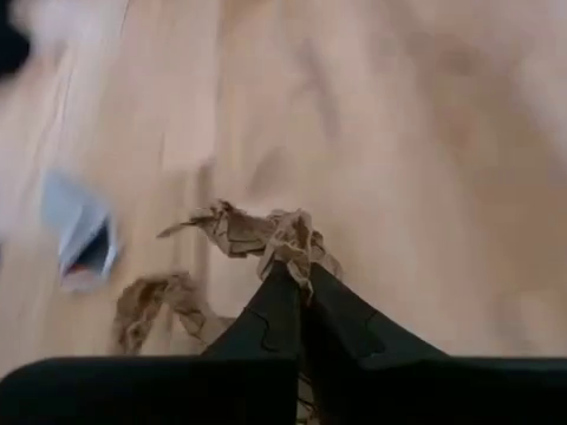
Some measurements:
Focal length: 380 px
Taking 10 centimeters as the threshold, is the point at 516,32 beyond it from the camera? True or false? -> true
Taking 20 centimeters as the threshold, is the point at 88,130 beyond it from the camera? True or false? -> true
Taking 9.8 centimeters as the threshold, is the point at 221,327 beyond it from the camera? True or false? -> true
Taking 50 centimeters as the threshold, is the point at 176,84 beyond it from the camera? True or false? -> false
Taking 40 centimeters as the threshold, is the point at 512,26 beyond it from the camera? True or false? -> false
